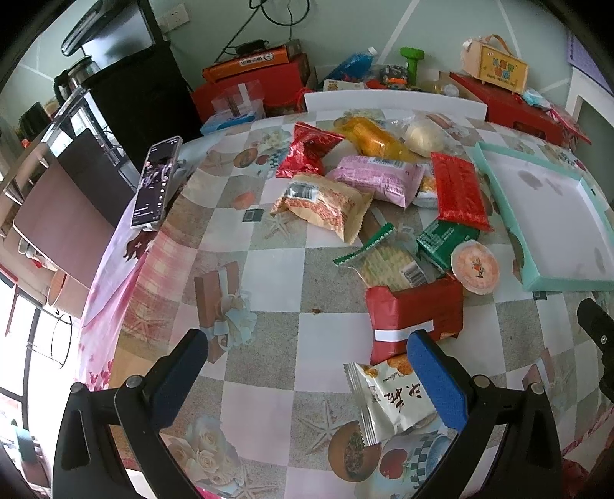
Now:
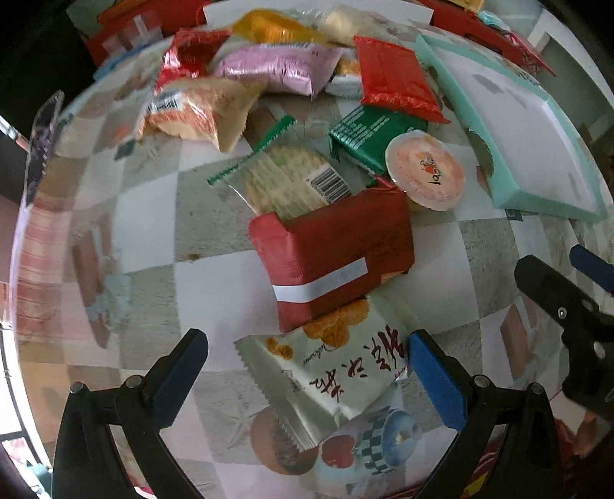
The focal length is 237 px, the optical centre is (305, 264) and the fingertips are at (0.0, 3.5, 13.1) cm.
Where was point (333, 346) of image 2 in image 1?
[403, 374]
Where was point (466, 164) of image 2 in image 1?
[504, 259]
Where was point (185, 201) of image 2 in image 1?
[312, 271]
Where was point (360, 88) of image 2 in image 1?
[435, 202]
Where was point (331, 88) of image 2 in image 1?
[416, 201]
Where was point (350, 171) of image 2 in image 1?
[426, 266]
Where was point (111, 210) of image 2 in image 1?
[241, 261]
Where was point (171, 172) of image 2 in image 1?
[299, 247]
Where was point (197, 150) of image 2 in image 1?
[321, 234]
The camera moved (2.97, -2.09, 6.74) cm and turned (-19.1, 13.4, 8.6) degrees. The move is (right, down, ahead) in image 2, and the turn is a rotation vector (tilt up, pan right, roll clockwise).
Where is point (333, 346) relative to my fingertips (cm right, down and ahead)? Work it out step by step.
Same point in image 1: (403, 374)
Lens distortion: too large to triangulate
Depth by eye ≈ 10.0 cm
Right of the camera ≈ 1.2 cm
Down from the camera ≈ 3.7 cm
From the fingertips = (right, down, depth) − fingertips = (1.2, 3.7, 10.0) − (0.0, 3.5, 13.1) = (1.2, 0.2, -3.1) cm
Would closing now pinch that exact spot? maybe
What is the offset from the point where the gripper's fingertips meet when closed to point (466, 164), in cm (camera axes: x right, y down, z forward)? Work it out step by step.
Same point in image 1: (504, 259)
Lens distortion: too large to triangulate
Depth by eye ≈ 14.4 cm
Right of the camera ≈ 12.7 cm
Down from the camera ≈ -7.9 cm
From the fingertips = (right, down, depth) − fingertips = (12.7, -7.9, 14.4) − (0.0, 3.5, 13.1) = (12.7, -11.4, 1.3) cm
Would closing now pinch that exact spot? no
